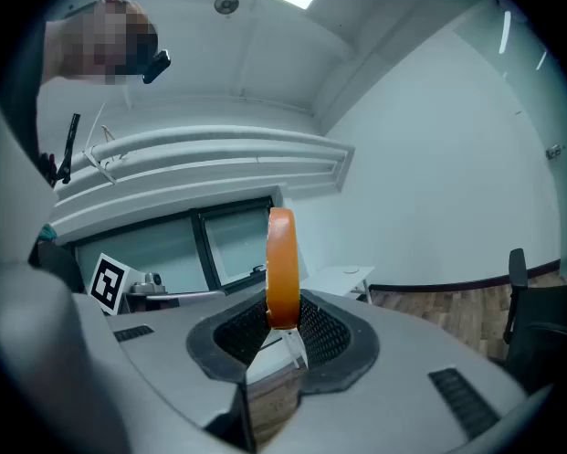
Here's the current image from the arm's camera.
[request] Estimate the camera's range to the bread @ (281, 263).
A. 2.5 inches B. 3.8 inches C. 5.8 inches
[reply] B. 3.8 inches
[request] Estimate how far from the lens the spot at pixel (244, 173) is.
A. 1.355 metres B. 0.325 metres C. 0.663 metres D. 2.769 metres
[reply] A. 1.355 metres
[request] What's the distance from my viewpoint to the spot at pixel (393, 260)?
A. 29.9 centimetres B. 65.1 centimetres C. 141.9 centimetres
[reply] C. 141.9 centimetres
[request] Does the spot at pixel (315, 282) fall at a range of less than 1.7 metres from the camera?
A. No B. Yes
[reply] B. Yes
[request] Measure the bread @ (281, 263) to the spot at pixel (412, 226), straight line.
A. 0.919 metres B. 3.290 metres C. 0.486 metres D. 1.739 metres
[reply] D. 1.739 metres
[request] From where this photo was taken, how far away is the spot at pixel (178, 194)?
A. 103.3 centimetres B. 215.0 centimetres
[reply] A. 103.3 centimetres
